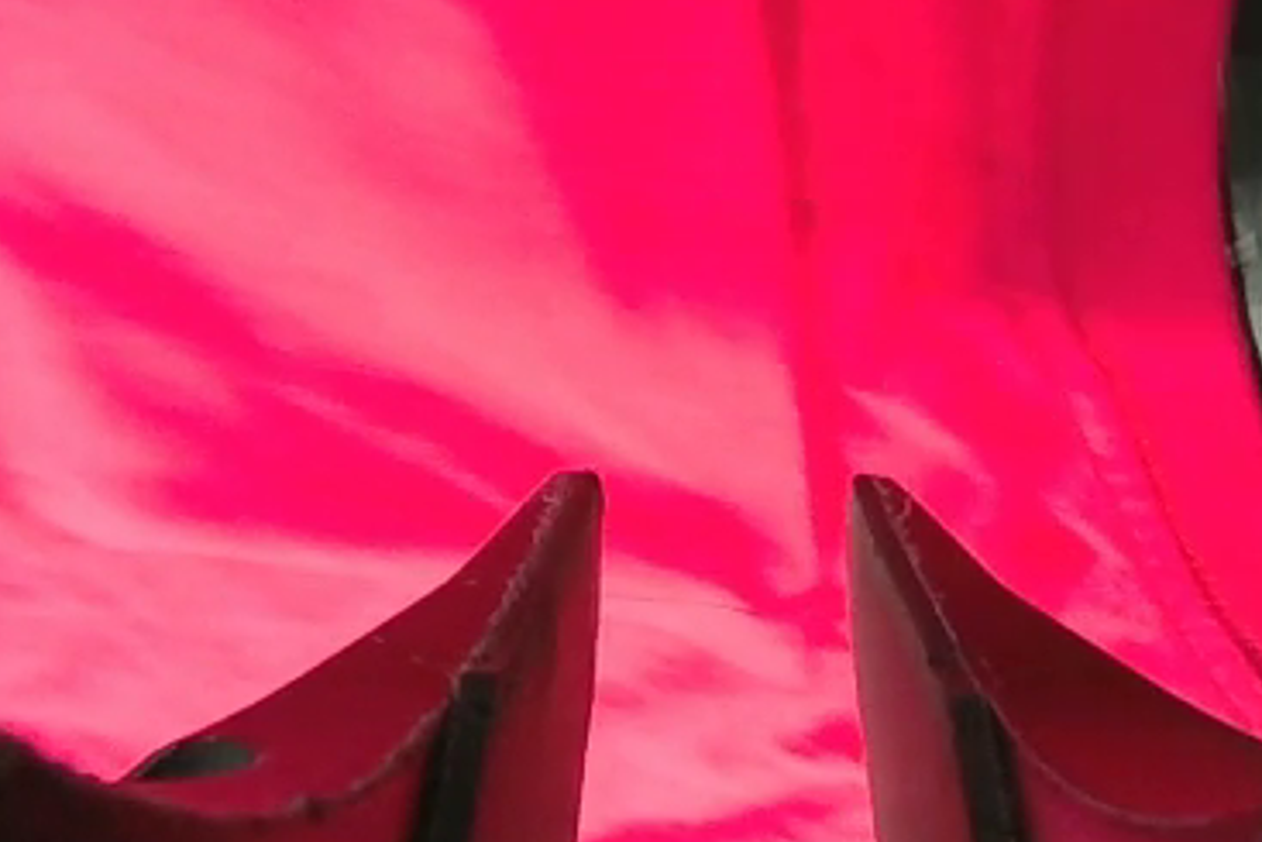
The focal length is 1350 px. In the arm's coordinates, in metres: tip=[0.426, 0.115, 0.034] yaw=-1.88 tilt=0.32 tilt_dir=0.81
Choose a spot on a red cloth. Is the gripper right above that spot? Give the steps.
Red cloth: pixel (328, 15)
Where the gripper would land: (780, 348)
Error right in the picture ≈ -0.054 m
Error up in the picture ≈ 0.038 m
Picture right, in the arm's axes = (cos(yaw), sin(yaw)) = (cos(-1.88), sin(-1.88)) = (-0.304, -0.953)
Picture up, in the arm's axes = (-sin(yaw), cos(yaw)) = (0.953, -0.304)
Move = error right · picture right + error up · picture up = -0.054 · (-0.304, -0.953) + 0.038 · (0.953, -0.304) = (0.053, 0.040) m
Goal = tip + move = (0.426, 0.115) + (0.053, 0.040) = (0.479, 0.155) m
Length of the move = √(0.053² + 0.040²) = 0.066 m
Lined up (within 0.02 m)? 0.066 ≥ 0.02, so no
